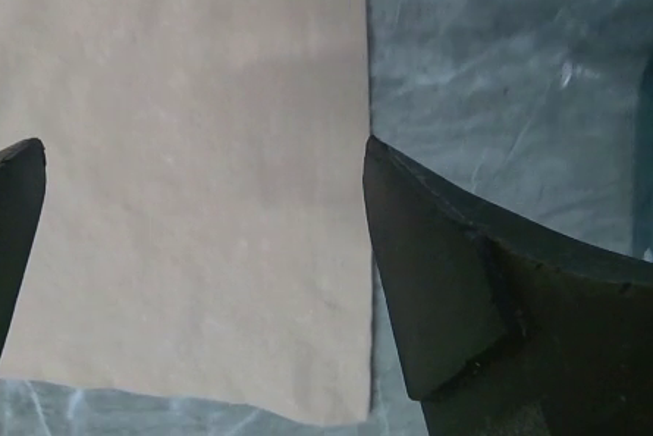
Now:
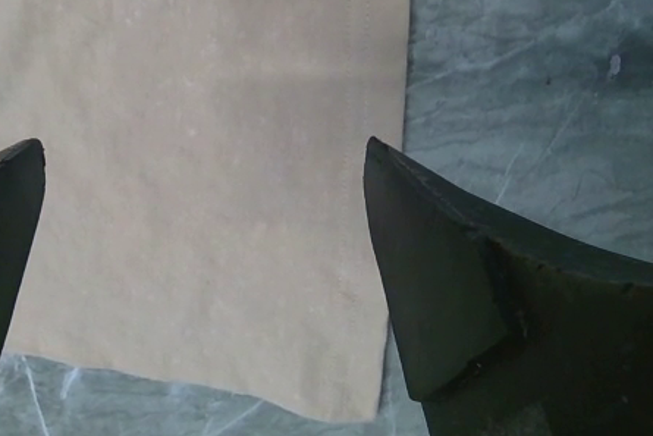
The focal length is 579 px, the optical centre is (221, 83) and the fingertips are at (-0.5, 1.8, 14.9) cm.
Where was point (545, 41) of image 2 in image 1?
[498, 52]
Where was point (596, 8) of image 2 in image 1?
[544, 18]
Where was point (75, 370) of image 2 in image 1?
[79, 392]
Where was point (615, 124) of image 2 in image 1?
[571, 127]
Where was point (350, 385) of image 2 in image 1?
[341, 389]
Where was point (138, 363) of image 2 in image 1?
[138, 381]
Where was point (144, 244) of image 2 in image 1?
[134, 268]
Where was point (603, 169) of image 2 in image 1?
[564, 170]
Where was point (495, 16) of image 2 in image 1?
[449, 32]
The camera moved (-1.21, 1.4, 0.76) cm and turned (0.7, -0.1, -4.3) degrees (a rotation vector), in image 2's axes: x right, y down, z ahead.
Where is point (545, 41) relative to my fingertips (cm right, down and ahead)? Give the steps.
In image 1: (498, 52)
Lens distortion: small
Corrected for the turn = (498, 52) rotated by (-0.7, 0.1, 4.3) degrees = (500, 80)
Parallax in x = 500 - 545 = -45 px
Pixels from centre = 500 - 221 = 279 px
Depth = (focal length * move right - pixels from centre * move ahead) / parallax = (579 * (-1.21) - 279 * 0.76) / (-45) = (-700.59 - 212.04) / (-45) = -912.63 / (-45) = 20.3 cm
Right of the camera = (x - centre x) * depth / focal length = (545 - 221) * 20.3 / 579 = 11.4 cm
Down from the camera = (y - centre y) * depth / focal length = (41 - 83) * 20.3 / 579 = -1.5 cm
Offset = (right, down, depth) - fingertips = (11.4, -1.5, 20.3) - (-0.5, 1.8, 14.9) = (11.9, -3.3, 5.4) cm
Between the fingers? no
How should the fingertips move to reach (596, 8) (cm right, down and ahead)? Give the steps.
In image 1: (544, 18)
Lens distortion: small
Corrected for the turn = (544, 18) rotated by (-0.7, 0.1, 4.3) degrees = (549, 50)
Parallax in x = 549 - 596 = -47 px
Pixels from centre = 549 - 221 = 328 px
Depth = (focal length * move right - pixels from centre * move ahead) / parallax = (579 * (-1.21) - 328 * 0.76) / (-47) = (-700.59 - 249.28) / (-47) = -949.87 / (-47) = 20.2 cm
Right of the camera: about 13.3 cm
Down from the camera: about -2.7 cm
Offset = (right, down, depth) - fingertips = (13.3, -2.7, 20.2) - (-0.5, 1.8, 14.9) = (13.8, -4.5, 5.3) cm
Between the fingers? no
